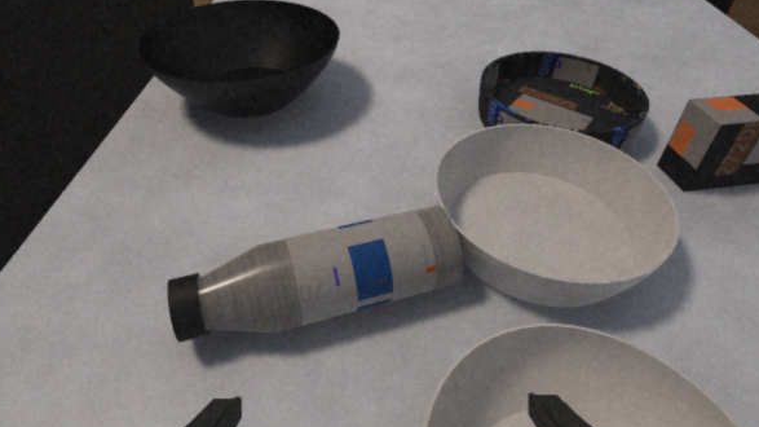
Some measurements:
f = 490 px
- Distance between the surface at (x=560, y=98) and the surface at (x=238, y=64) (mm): 294
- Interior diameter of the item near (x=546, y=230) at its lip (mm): 133
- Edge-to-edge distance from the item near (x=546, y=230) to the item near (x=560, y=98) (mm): 8
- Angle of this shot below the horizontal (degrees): 44
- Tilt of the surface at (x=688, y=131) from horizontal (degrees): 90
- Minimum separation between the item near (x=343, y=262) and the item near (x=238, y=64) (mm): 134
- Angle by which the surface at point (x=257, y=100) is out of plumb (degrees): 36
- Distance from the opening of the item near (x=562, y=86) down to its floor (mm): 23
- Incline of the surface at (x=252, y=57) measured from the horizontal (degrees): 46
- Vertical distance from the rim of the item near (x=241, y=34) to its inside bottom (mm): 51
